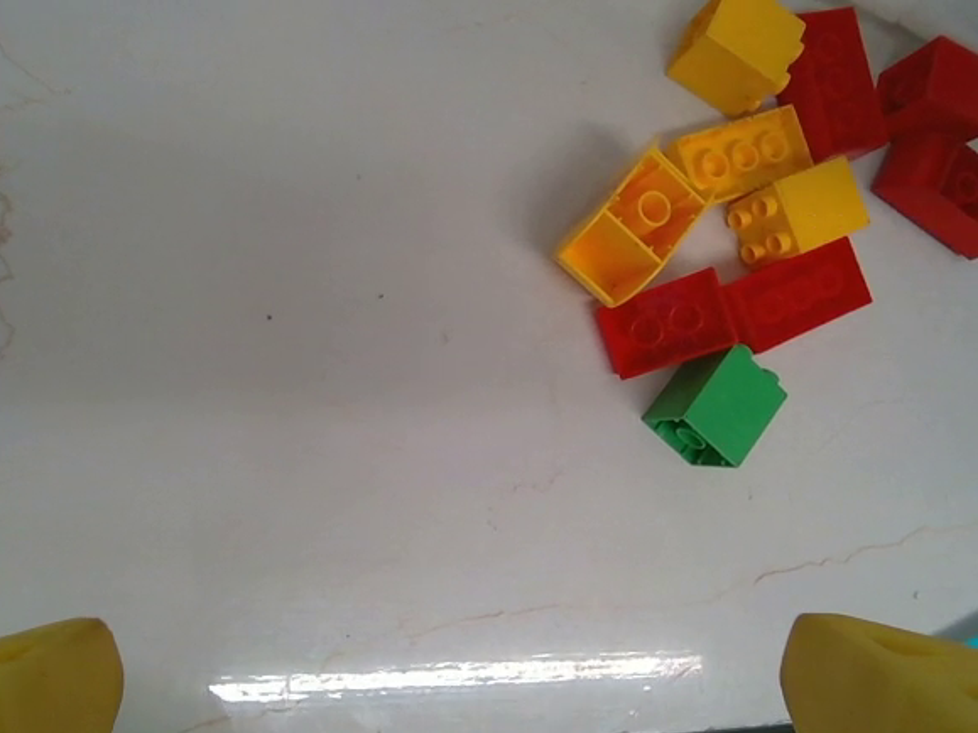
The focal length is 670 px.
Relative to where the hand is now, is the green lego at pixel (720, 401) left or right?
Right.
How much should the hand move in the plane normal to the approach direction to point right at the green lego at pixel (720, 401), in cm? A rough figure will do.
11 cm right / 4 cm down.
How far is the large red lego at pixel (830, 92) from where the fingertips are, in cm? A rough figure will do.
31 cm.
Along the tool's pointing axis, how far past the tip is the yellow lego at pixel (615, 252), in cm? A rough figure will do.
18 cm.
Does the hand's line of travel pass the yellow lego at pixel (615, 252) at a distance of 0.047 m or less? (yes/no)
No.
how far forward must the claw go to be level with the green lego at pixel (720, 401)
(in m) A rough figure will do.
0.17 m.
